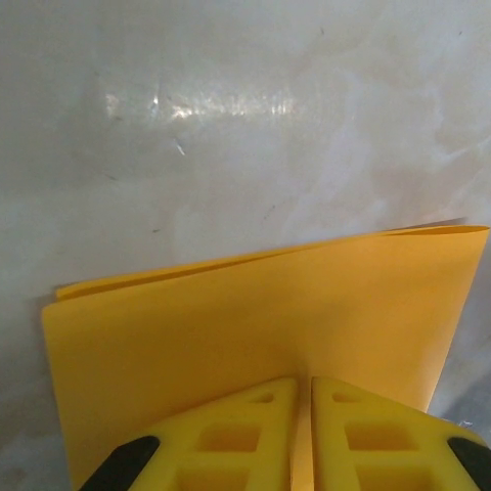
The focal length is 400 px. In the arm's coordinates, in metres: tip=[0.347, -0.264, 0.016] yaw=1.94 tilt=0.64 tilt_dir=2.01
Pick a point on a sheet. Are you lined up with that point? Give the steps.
Sheet: pixel (266, 318)
Going straight down, the gripper lands at: (299, 393)
Error right in the image ≈ -0.009 m
Error up in the image ≈ 0.025 m
Image right, in the arm's axes = (cos(yaw), sin(yaw)) = (cos(1.94), sin(1.94)) = (-0.361, 0.933)
Image up, in the arm's axes = (-sin(yaw), cos(yaw)) = (-0.933, -0.361)
Move = error right · image right + error up · image up = -0.009 · (-0.361, 0.933) + 0.025 · (-0.933, -0.361) = (-0.020, -0.017) m
New position = tip + move = (0.347, -0.264) + (-0.020, -0.017) = (0.327, -0.281) m
Length of the move = √((-0.020)² + (-0.017)²) = 0.026 m
Lined up (within 0.02 m)? 0.026 ≥ 0.02, so no
